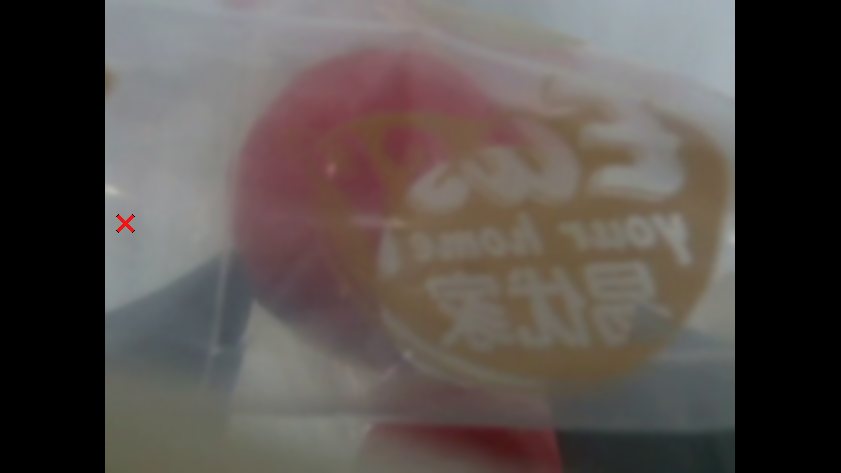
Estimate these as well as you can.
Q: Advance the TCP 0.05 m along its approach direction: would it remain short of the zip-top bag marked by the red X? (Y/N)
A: N.
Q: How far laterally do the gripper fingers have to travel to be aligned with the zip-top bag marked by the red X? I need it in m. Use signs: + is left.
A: 0.092
